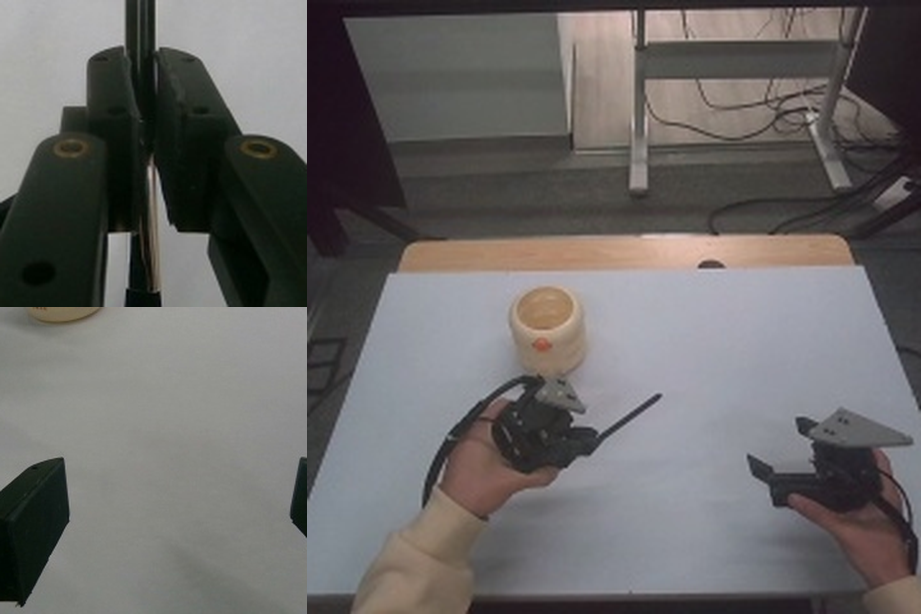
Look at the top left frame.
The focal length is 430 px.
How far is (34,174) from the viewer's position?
2.83 inches

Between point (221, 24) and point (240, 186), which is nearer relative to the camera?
point (240, 186)

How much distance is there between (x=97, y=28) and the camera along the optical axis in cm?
20.1

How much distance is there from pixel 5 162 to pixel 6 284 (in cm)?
13.7

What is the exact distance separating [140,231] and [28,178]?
0.035 m

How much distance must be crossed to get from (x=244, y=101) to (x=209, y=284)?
85 mm

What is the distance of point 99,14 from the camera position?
20.3 centimetres

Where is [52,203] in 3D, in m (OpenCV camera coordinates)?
(-0.016, 0.008, 0.066)

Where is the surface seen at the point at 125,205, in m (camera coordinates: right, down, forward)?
(-0.006, 0.011, 0.090)

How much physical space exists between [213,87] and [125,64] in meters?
0.024

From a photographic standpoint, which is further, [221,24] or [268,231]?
[221,24]

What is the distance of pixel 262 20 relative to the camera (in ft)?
0.714

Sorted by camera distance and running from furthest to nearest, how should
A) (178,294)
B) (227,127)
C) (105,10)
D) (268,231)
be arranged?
(105,10)
(178,294)
(227,127)
(268,231)

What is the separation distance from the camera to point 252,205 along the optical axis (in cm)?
6.9

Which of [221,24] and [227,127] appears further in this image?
[221,24]

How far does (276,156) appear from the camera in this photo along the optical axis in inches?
3.11

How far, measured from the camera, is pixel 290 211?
0.066 m

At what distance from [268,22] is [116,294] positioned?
14.9 centimetres

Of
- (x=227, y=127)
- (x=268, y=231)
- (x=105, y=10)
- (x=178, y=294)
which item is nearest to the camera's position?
(x=268, y=231)

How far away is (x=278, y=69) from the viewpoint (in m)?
0.213

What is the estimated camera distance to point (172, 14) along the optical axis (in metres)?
0.210

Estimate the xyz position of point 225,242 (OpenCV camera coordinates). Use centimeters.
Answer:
(1.4, 1.7, 8.6)
